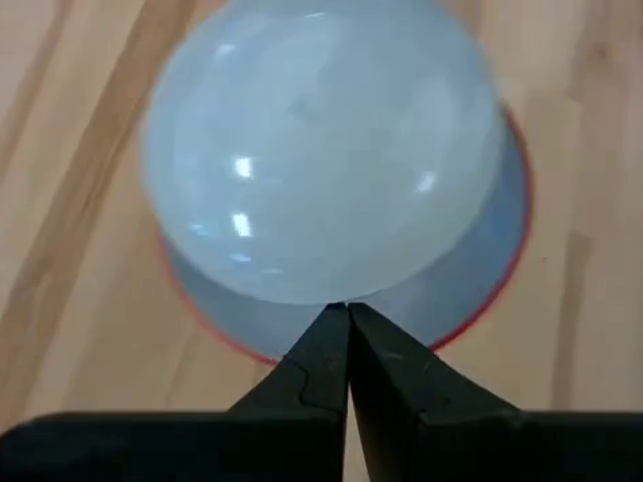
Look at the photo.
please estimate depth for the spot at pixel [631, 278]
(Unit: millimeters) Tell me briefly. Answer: The camera is separated from the spot at pixel [631, 278] by 313 millimeters.
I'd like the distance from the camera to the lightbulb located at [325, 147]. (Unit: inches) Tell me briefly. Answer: The camera is separated from the lightbulb located at [325, 147] by 4 inches.
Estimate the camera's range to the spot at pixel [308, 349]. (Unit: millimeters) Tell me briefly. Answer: The range from the camera to the spot at pixel [308, 349] is 77 millimeters.
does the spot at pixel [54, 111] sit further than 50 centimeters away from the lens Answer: Nope.
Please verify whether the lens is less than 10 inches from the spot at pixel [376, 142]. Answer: Yep.
